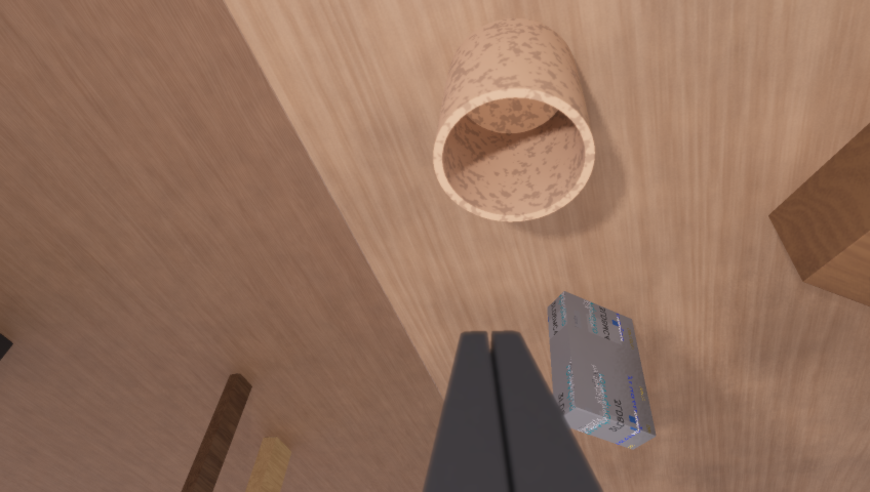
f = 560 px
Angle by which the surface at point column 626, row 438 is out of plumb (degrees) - 90 degrees
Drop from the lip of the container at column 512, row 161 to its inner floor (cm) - 6.4 centimetres
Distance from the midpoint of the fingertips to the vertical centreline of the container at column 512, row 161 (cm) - 4.5 centimetres
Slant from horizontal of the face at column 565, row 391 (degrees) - 90 degrees
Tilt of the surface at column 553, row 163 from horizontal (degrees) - 89 degrees
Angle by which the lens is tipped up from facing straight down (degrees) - 44 degrees
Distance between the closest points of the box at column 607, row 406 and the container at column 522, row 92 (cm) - 12.4 centimetres
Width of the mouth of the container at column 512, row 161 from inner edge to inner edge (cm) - 5.7 centimetres
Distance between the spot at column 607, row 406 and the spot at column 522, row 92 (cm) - 20.0 centimetres
